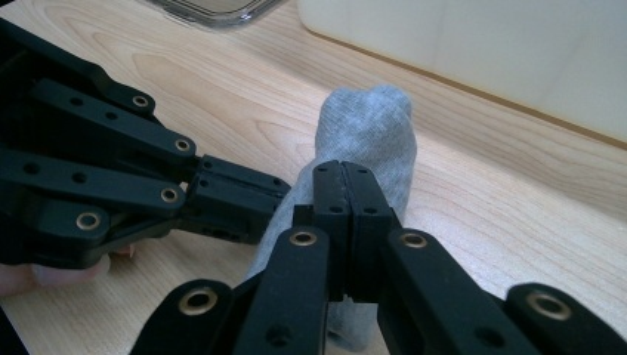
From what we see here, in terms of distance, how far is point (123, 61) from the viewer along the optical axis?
232 millimetres

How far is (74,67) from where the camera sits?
0.311 ft

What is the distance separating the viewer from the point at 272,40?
228 millimetres

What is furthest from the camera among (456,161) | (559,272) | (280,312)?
(456,161)

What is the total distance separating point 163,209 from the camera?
0.087m

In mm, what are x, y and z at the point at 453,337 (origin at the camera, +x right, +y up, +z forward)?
(20, -23, 45)

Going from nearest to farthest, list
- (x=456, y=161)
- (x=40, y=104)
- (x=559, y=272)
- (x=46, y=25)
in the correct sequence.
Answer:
(x=40, y=104)
(x=559, y=272)
(x=456, y=161)
(x=46, y=25)

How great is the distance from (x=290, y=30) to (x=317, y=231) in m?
0.203

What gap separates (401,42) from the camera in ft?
0.599

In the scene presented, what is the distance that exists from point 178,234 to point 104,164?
0.056 m

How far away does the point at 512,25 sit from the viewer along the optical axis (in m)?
0.139

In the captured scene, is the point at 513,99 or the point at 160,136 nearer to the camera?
the point at 160,136

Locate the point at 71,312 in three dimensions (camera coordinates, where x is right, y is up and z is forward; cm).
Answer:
(-9.8, -5.5, 13.0)

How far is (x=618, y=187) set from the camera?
0.139 m

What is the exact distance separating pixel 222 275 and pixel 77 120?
0.253 ft

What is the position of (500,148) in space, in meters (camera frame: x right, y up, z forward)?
(0.092, 0.014, 0.156)

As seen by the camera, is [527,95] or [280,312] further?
[527,95]

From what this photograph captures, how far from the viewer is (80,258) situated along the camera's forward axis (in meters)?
0.075

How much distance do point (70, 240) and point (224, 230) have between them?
50 millimetres

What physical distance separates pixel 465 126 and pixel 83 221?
0.166m

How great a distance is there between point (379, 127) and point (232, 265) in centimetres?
8.5

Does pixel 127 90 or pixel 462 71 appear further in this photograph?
pixel 462 71

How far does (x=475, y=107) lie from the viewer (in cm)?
17.3
